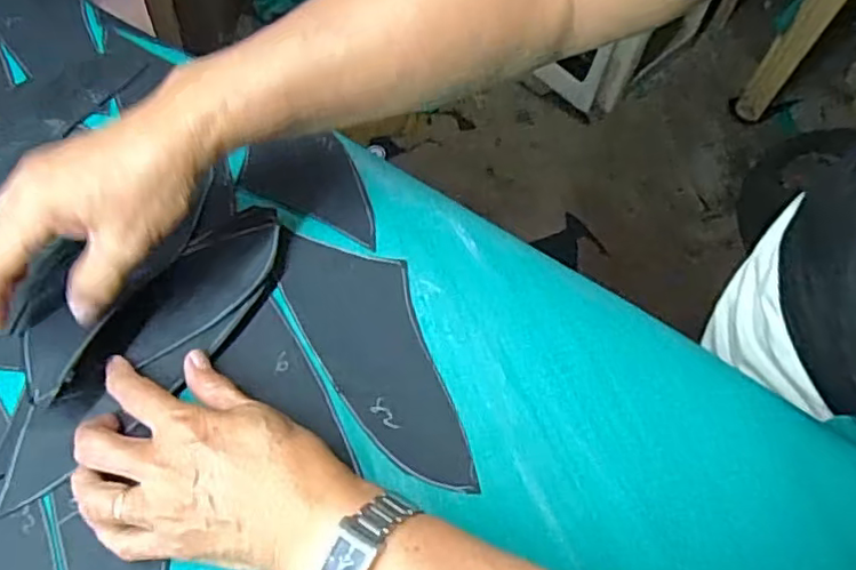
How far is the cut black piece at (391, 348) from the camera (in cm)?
40.4
